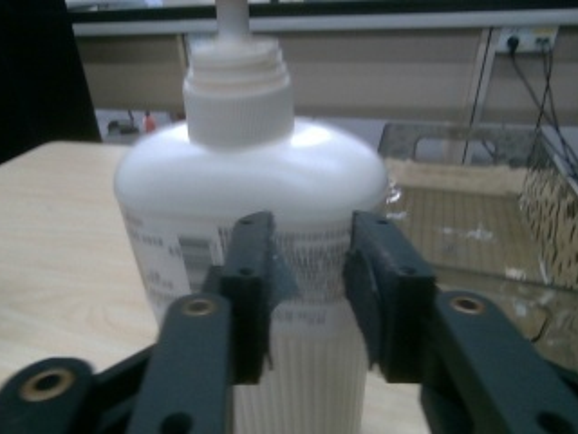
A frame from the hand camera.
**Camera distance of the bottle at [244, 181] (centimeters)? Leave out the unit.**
11.8

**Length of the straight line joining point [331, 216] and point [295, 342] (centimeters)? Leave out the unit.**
4.4

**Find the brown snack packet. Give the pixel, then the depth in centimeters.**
Not in this picture

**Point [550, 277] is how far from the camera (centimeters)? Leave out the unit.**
32.3

